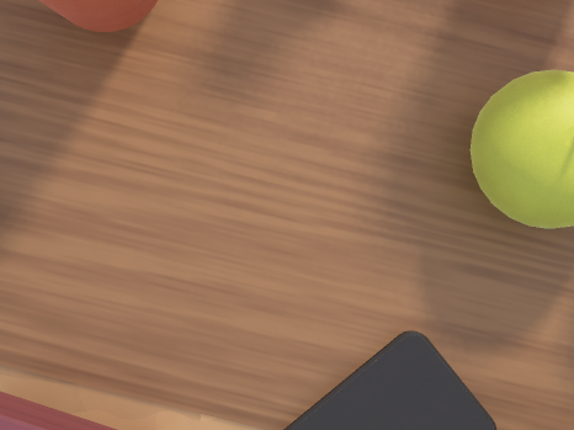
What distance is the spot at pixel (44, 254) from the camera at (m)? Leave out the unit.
0.455

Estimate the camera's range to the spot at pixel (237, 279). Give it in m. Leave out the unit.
0.457

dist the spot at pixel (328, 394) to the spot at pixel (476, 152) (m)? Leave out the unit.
0.136

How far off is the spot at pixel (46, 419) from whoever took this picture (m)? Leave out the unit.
0.419

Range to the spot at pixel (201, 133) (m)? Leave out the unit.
0.462

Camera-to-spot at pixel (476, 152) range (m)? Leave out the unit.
0.427

